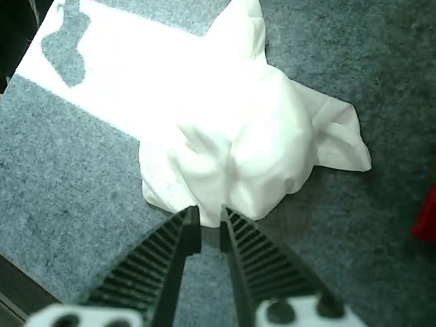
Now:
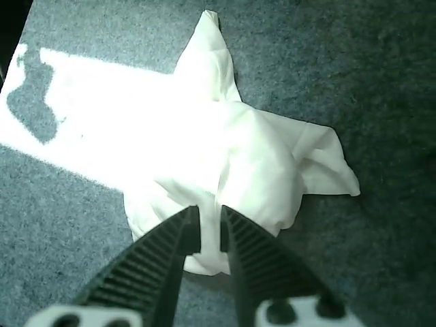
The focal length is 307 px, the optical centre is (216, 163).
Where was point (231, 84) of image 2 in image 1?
[261, 52]
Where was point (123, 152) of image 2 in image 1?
[145, 105]
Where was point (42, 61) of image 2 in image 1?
[81, 10]
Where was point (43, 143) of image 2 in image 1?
[70, 87]
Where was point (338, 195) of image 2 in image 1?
[349, 171]
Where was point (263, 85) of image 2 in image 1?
[292, 58]
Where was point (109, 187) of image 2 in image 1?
[126, 136]
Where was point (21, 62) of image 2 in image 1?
[60, 8]
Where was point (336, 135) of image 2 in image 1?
[356, 113]
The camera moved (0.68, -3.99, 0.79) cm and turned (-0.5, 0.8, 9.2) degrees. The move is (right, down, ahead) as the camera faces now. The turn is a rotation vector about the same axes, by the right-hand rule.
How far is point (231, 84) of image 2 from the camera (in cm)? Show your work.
Match in image 1: (261, 52)
Lens distortion: small
Corrected for the turn = (261, 52) rotated by (0.5, -0.8, -9.2) degrees = (238, 44)
Disparity in y = 44 - 84 = -40 px
Pixels from centre = 44 - 163 = -119 px
Depth = (focal length × move down - pixels from centre × move ahead) / disparity = (307 × (-3.99) - (-119) × 0.79) / (-40) = (-1224.93 - (-94.01)) / (-40) = -1130.92 / (-40) = 28.3 cm
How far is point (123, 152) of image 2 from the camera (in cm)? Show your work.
Match in image 1: (145, 105)
Lens distortion: small
Corrected for the turn = (145, 105) rotated by (0.5, -0.8, -9.2) degrees = (132, 115)
Disparity in y = 115 - 152 = -37 px
Pixels from centre = 115 - 163 = -48 px
Depth = (focal length × move down - pixels from centre × move ahead) / disparity = (307 × (-3.99) - (-48) × 0.79) / (-37) = (-1224.93 - (-37.92)) / (-37) = -1187.01 / (-37) = 32.1 cm
